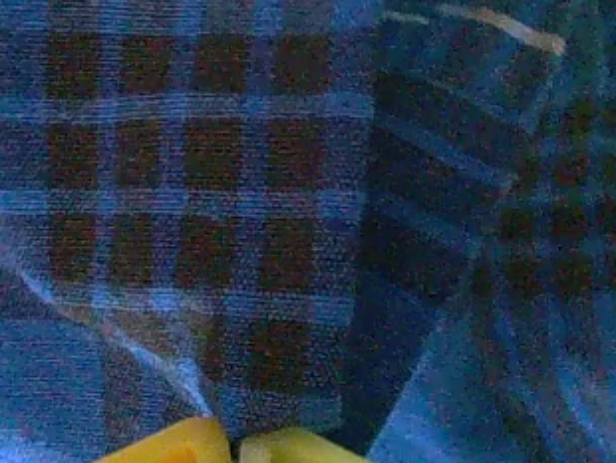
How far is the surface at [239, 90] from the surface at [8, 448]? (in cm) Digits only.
6.2
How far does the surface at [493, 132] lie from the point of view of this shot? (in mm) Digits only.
131
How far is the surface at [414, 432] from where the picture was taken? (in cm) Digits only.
15.7
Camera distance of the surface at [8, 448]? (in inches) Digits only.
4.4
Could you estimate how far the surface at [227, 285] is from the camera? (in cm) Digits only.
10.1
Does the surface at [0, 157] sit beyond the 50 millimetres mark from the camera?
yes
